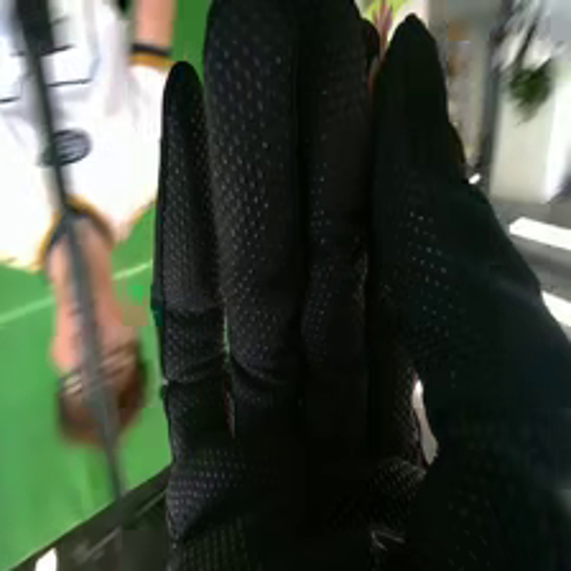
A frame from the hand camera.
- Where along the depth axis is the point at (x=52, y=404), counting from the camera? No need to be exact.
- About 93 cm
- Where along the depth axis is the point at (x=108, y=34), counting from the camera? No need to be exact.
- About 57 cm
- Where along the depth axis is the point at (x=34, y=368), counting from the camera? No need to be exact.
- About 89 cm
- Where along the depth axis is the point at (x=19, y=455), counting from the camera? No need to be exact.
- About 89 cm
- Where along the depth axis is the point at (x=72, y=26), counting from the camera? No need to be exact.
- About 54 cm
